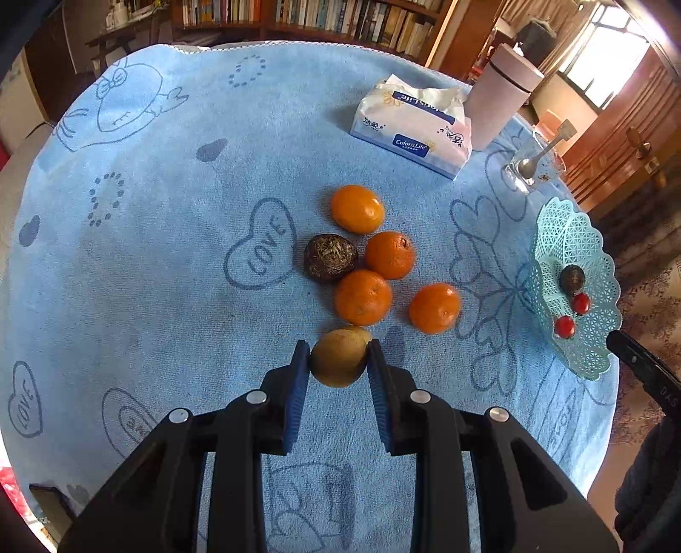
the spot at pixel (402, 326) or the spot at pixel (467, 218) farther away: spot at pixel (467, 218)
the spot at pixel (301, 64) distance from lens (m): 0.274
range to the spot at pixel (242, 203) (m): 0.206
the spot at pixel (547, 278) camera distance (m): 0.246
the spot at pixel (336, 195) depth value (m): 0.201
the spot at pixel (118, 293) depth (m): 0.162
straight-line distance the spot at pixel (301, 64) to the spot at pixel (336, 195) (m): 0.254
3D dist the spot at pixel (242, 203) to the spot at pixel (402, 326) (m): 0.167
